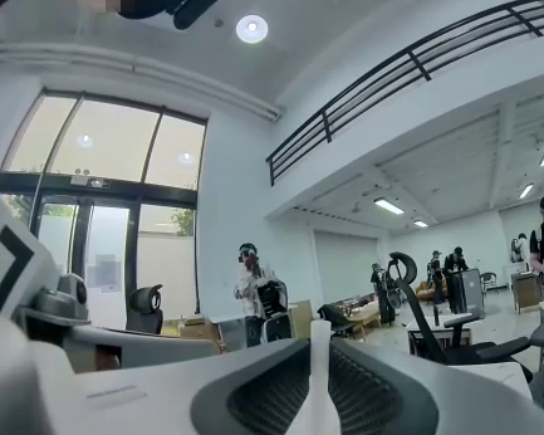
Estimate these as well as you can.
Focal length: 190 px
**Question:** camera distance: the point at 201,133 less than the point at 190,288?
**Answer:** no

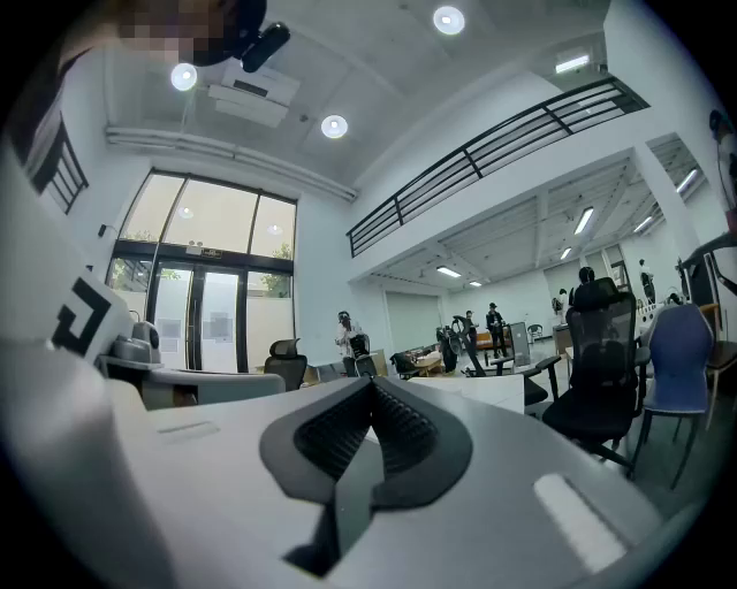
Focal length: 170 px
**Question:** camera distance: the point at 272,163 less than the point at 451,358?
**Answer:** yes

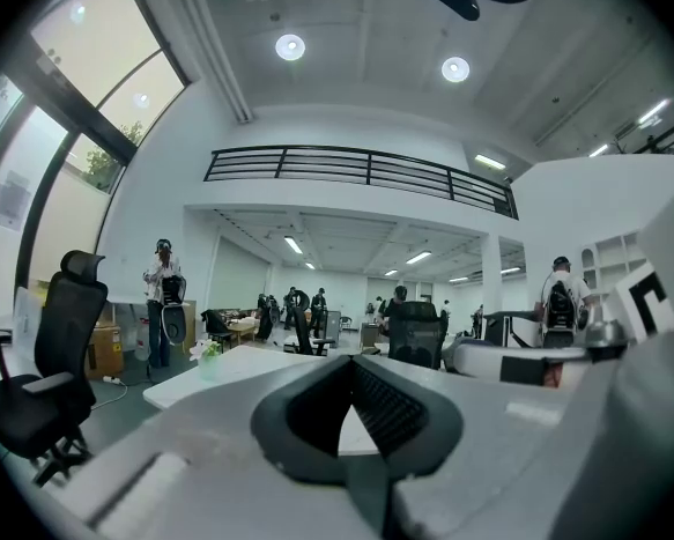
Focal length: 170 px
**Question:** camera distance: the point at 476,258 less than the point at 306,117?
**Answer:** no

